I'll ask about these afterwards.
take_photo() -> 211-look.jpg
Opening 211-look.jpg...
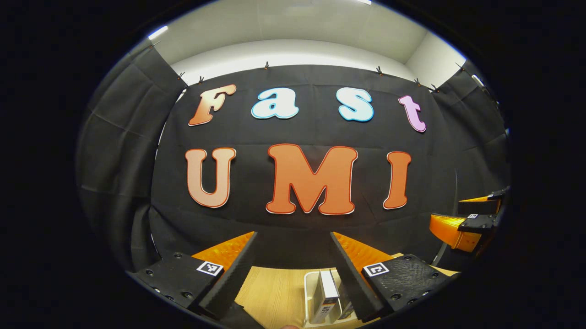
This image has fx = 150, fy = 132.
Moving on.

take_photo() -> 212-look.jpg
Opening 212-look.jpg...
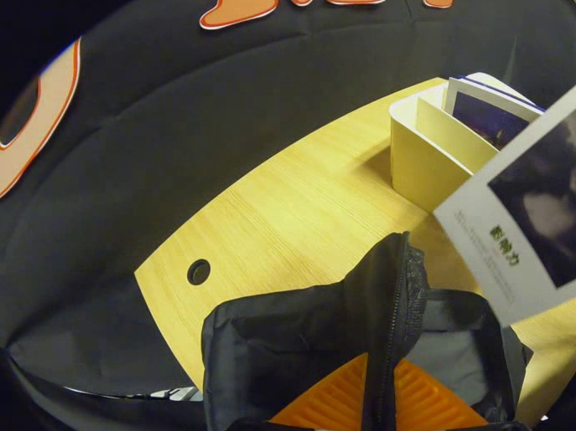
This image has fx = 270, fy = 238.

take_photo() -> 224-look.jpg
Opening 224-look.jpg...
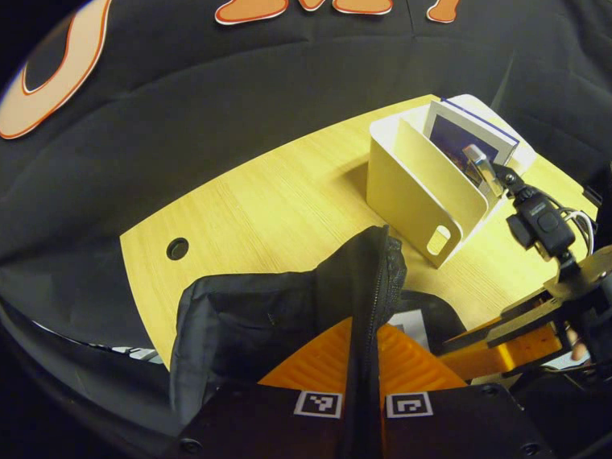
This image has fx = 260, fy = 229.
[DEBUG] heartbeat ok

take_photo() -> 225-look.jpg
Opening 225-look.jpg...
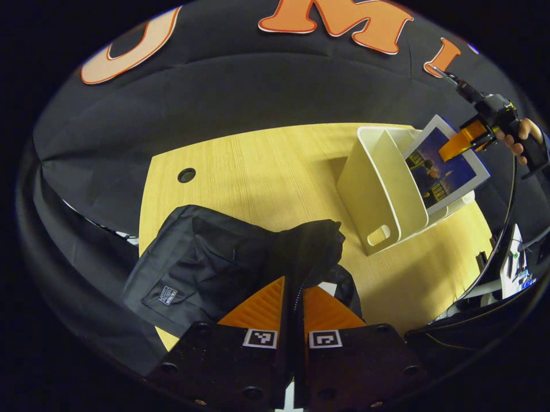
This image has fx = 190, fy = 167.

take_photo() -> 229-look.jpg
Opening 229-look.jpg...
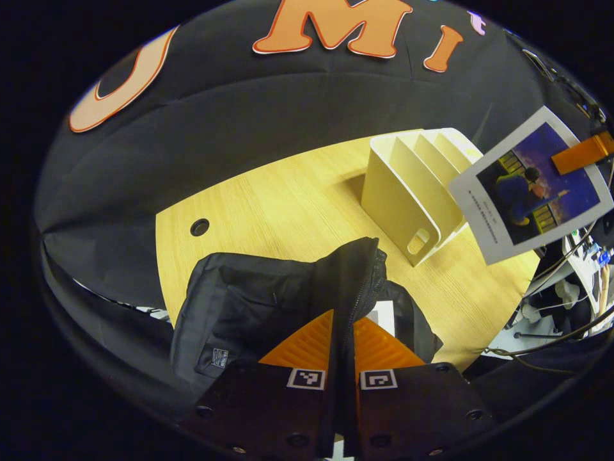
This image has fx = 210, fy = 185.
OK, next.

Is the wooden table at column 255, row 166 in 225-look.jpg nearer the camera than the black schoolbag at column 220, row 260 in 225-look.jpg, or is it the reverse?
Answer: The black schoolbag.
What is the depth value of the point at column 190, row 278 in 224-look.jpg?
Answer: 0.465 m.
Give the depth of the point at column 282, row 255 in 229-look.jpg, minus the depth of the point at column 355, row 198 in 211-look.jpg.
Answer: -0.140 m.
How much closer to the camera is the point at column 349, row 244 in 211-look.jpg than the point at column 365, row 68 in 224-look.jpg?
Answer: 0.390 m.
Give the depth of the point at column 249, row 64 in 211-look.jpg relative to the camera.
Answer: 0.681 m.
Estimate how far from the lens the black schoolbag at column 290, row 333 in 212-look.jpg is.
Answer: 0.330 m.
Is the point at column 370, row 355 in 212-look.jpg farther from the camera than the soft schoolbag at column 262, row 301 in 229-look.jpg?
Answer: No.
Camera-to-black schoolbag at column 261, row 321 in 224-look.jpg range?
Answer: 0.358 m.
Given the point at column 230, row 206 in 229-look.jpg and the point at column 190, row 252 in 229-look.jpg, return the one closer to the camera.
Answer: The point at column 190, row 252 in 229-look.jpg.
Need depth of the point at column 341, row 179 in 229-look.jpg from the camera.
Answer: 0.552 m.
